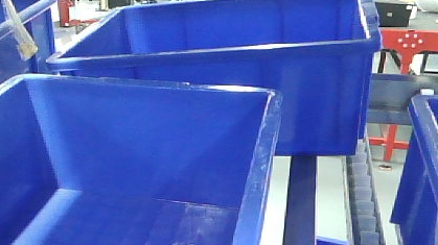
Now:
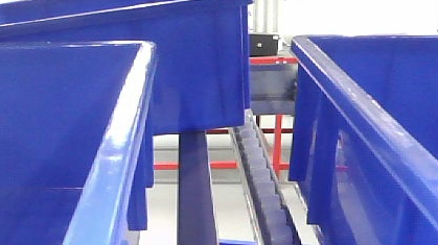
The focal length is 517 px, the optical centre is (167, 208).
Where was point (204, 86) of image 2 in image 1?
[321, 116]
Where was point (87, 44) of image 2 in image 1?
[222, 88]
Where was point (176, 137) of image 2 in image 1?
[288, 157]
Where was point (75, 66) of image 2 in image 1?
[209, 106]
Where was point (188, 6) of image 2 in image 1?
[316, 49]
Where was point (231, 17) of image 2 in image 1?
[356, 60]
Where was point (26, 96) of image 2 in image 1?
[164, 126]
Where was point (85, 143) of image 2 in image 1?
[208, 169]
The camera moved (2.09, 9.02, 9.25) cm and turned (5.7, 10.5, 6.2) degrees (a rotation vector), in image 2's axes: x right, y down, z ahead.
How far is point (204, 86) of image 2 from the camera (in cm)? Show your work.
In image 1: (321, 116)
Lens distortion: small
Without the rotation = (321, 116) rotated by (-5.7, -10.5, -6.2) degrees = (213, 160)
Parallax in y = 160 - 86 = 74 px
Pixels from centre = 160 - 208 = -48 px
Depth = (focal length · move down - pixels from centre · move ahead) / parallax = (517 · 9.02 - (-48) · 9.25) / 74 = (4663.34 - (-444)) / 74 = 5107.34 / 74 = 69.0 cm
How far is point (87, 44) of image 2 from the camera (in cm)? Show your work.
In image 1: (222, 88)
Lens distortion: small
Without the rotation = (222, 88) rotated by (-5.7, -10.5, -6.2) degrees = (117, 141)
Parallax in y = 141 - 44 = 97 px
Pixels from centre = 141 - 208 = -67 px
Depth = (focal length · move down - pixels from centre · move ahead) / parallax = (517 · 9.02 - (-67) · 9.25) / 97 = (4663.34 - (-619.75)) / 97 = 5283.09 / 97 = 54.5 cm
